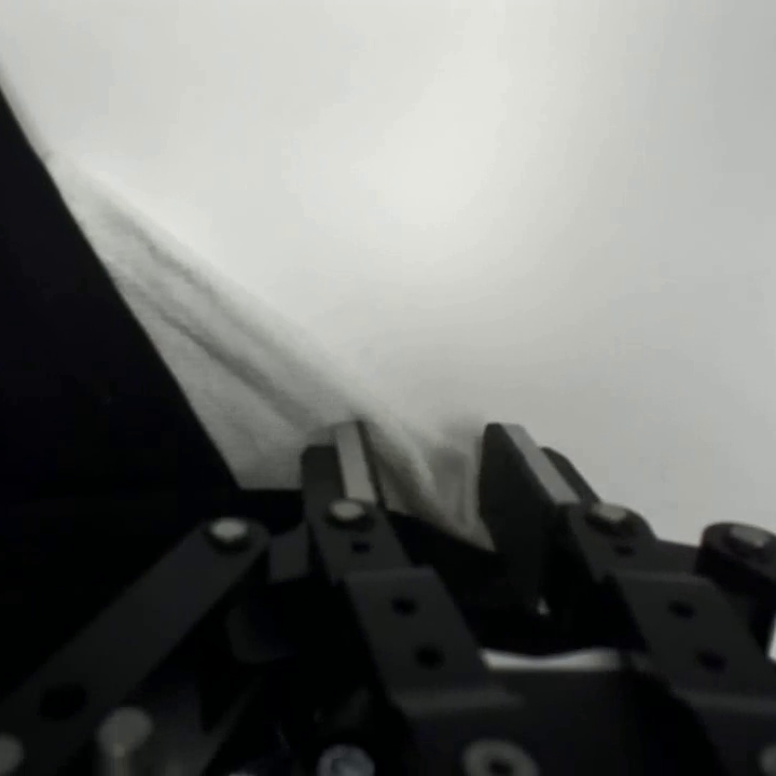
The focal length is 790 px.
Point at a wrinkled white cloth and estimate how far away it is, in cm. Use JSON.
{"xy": [268, 389], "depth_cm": 18.1}
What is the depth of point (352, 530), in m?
0.12
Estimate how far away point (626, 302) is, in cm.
17.5
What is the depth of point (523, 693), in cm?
9.1
